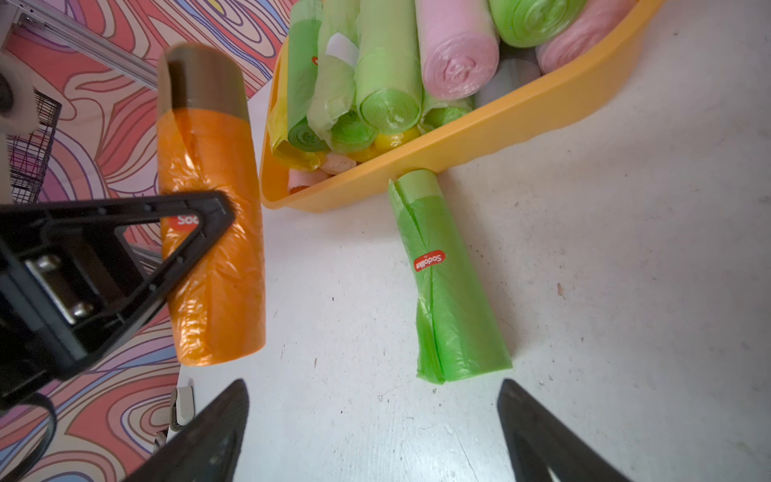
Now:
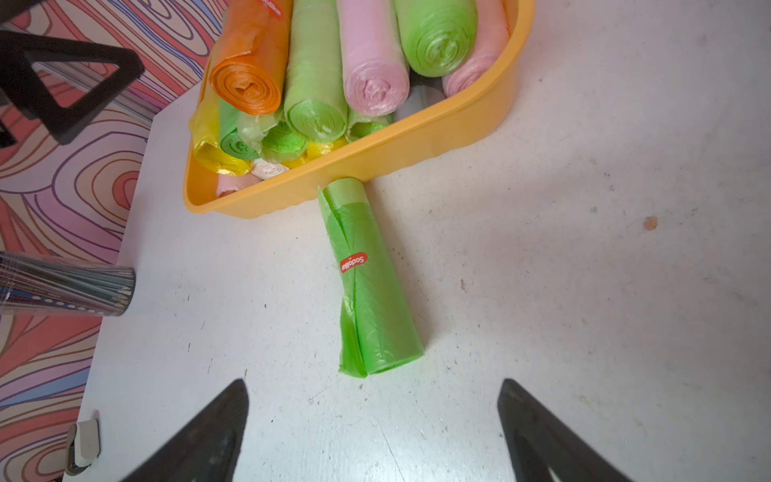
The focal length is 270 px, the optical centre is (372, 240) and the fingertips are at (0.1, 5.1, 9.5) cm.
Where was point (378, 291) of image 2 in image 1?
[458, 293]
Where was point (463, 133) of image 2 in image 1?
[561, 113]
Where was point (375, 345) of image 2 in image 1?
[457, 352]
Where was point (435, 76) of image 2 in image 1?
[530, 45]
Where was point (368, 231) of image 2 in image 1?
[445, 228]
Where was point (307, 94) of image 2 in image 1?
[381, 84]
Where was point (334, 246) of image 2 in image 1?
[406, 242]
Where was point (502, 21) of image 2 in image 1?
out of view
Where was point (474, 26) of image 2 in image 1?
out of view
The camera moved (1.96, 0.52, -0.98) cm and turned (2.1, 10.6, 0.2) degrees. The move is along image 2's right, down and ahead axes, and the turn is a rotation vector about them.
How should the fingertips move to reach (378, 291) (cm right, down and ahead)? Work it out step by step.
Same point in image 1: (458, 293)
Lens distortion: small
Corrected for the turn = (458, 293) rotated by (-2.1, -10.6, -0.2) degrees = (406, 301)
Parallax in x = 406 − 378 = 28 px
Pixels from centre = 406 − 372 = 34 px
Depth = (focal length × move right − pixels from centre × move ahead) ÷ parallax = (270 × 1.96 − 34 × (-0.98)) ÷ 28 = (529.2 − (-33.32)) ÷ 28 = 562.52 ÷ 28 = 20.1 cm
Right of the camera ≈ 0.5 cm
Down from the camera ≈ 3.5 cm
From the fingertips = (right, down, depth) − fingertips = (0.5, 3.5, 20.1) − (0.1, 5.1, 9.5) = (0.4, -1.6, 10.6) cm
Would the fingertips close on that exact spot? no
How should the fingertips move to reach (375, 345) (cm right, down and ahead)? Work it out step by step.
Same point in image 1: (457, 352)
Lens distortion: small
Corrected for the turn = (457, 352) rotated by (-2.1, -10.6, -0.2) degrees = (406, 359)
Parallax in x = 406 − 375 = 31 px
Pixels from centre = 406 − 372 = 34 px
Depth = (focal length × move right − pixels from centre × move ahead) ÷ parallax = (270 × 1.96 − 34 × (-0.98)) ÷ 31 = (529.2 − (-33.32)) ÷ 31 = 562.52 ÷ 31 = 18.1 cm
Right of the camera ≈ 0.2 cm
Down from the camera ≈ 6.6 cm
From the fingertips = (right, down, depth) − fingertips = (0.2, 6.6, 18.1) − (0.1, 5.1, 9.5) = (0.1, 1.5, 8.6) cm
Would the fingertips close on that exact spot? no
